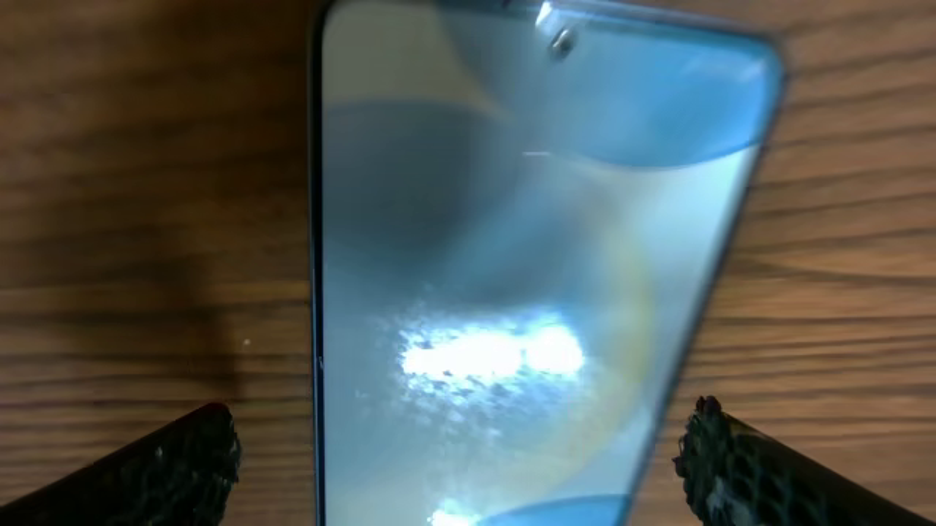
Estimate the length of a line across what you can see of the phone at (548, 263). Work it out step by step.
Real size ~ 8.2 cm
Endpoints: (313, 263), (718, 263)
Apparent size = 718 - 313 = 405 px
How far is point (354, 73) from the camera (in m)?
0.08
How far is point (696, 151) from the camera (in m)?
0.09
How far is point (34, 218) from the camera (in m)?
0.08
